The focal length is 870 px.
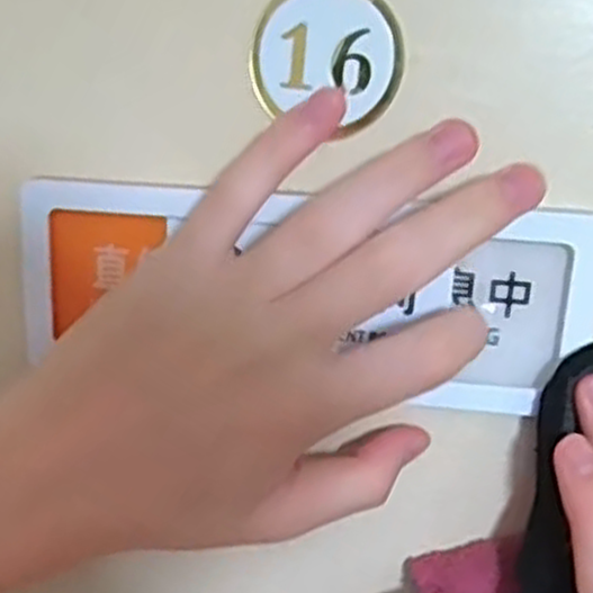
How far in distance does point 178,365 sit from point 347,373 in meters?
0.050

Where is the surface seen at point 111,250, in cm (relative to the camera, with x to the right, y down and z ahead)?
(-6.6, -1.6, 31.2)

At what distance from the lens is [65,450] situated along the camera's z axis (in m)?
0.257

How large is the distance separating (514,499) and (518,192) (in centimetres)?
12.1

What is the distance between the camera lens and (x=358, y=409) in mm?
257

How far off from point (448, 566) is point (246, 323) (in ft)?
0.410

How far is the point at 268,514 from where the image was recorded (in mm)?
279

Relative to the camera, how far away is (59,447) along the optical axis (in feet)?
0.843

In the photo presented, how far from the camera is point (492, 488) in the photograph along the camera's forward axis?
0.313m

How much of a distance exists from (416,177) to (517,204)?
0.096 ft

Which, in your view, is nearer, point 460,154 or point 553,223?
point 460,154

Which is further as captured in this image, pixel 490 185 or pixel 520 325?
pixel 520 325

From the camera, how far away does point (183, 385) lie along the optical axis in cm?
25.8

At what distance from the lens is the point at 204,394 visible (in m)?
0.255

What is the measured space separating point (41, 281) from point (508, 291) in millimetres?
163

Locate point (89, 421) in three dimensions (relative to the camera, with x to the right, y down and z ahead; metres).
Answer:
(-0.062, 0.037, 0.259)

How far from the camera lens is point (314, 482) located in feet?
0.931

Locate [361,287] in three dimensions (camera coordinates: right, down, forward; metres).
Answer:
(0.018, -0.002, 0.243)

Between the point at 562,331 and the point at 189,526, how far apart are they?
0.138 metres

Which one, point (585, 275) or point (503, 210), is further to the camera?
point (585, 275)

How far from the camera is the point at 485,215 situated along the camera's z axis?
24.7cm
